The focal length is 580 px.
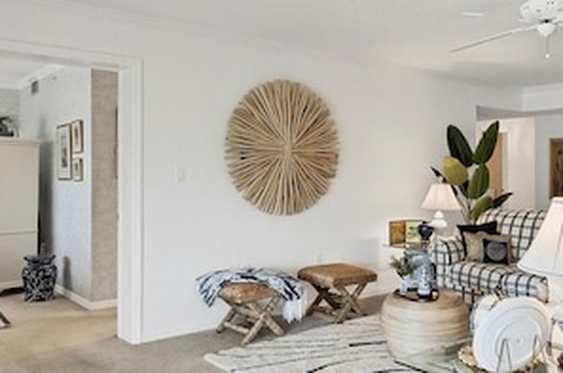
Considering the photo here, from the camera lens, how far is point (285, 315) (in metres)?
4.42

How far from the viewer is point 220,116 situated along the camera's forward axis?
469 cm

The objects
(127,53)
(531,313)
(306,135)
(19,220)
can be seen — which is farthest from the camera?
(19,220)

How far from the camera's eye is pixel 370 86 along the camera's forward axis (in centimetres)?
559

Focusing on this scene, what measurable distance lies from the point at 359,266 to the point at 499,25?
8.44 ft

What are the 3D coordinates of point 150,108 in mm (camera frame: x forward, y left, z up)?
(4399, 917, 570)

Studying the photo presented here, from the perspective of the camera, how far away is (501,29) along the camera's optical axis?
410 cm

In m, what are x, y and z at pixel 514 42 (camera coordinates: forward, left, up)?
(4.49, -1.92, 1.19)

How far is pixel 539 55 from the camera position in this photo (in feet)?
16.2

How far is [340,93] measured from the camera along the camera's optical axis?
5369 mm

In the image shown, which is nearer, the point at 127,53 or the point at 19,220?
the point at 127,53

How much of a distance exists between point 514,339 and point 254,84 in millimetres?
3366

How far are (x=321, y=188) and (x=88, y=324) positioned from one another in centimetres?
219

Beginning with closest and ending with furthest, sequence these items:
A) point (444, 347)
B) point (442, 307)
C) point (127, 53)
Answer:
point (444, 347), point (442, 307), point (127, 53)

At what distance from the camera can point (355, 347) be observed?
157 inches

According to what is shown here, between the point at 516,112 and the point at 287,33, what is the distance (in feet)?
12.8

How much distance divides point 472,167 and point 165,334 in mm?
3719

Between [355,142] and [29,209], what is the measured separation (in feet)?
11.7

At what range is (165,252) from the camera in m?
4.50

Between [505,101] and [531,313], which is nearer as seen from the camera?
[531,313]

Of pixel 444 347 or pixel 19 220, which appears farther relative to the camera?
pixel 19 220

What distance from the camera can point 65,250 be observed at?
6.30 metres

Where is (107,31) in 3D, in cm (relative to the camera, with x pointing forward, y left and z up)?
(420, 117, 108)
